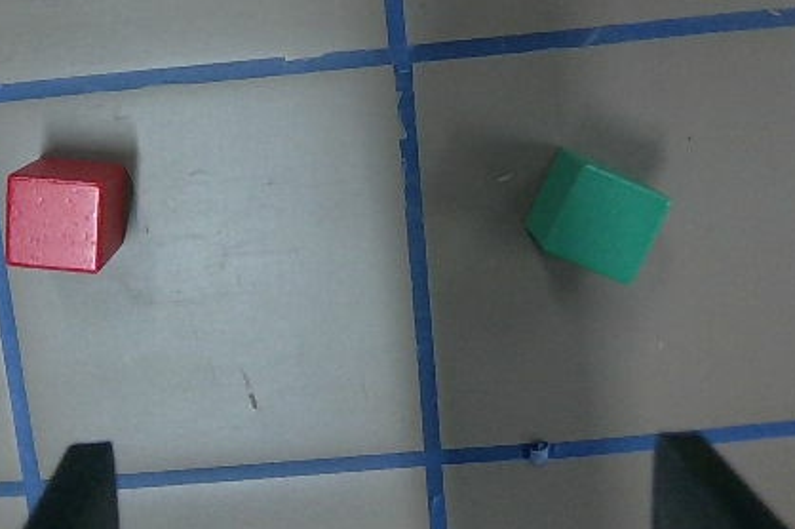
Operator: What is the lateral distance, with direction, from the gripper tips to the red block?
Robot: Left 5.5 inches
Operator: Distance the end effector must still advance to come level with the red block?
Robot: 11.4 inches
